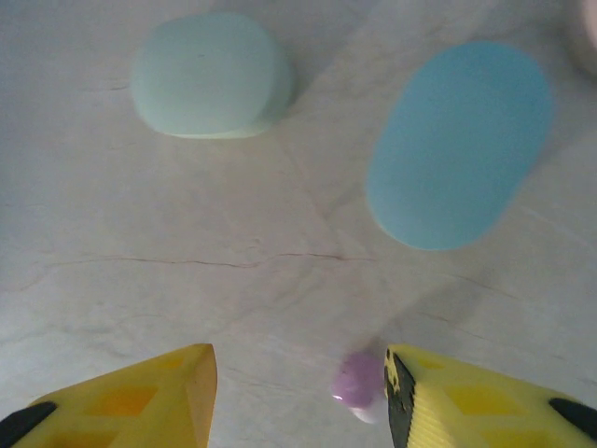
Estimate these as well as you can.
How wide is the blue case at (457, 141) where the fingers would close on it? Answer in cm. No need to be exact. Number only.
4
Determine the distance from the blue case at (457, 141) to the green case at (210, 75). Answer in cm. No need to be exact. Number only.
8
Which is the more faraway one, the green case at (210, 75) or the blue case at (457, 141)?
green case
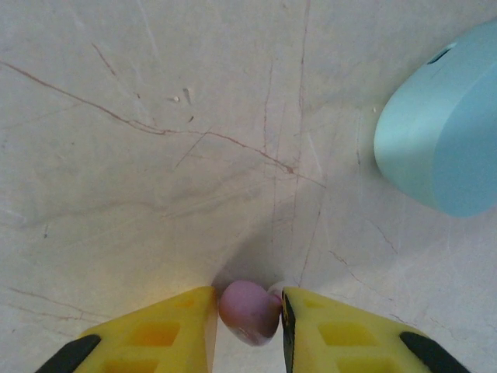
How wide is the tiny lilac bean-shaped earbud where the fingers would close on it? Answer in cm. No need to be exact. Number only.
2
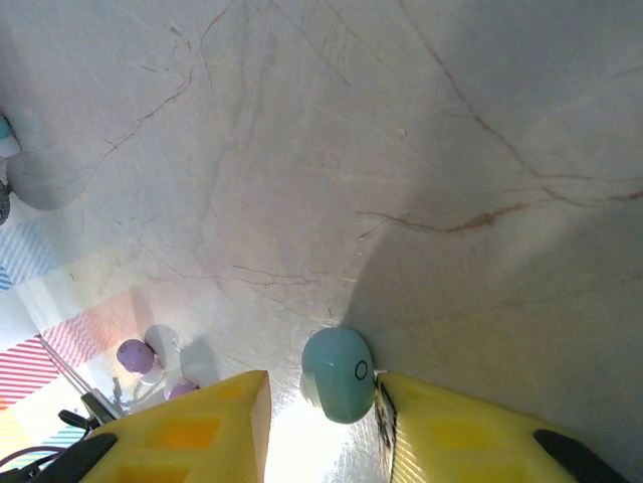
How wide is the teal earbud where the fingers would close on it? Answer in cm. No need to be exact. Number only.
2
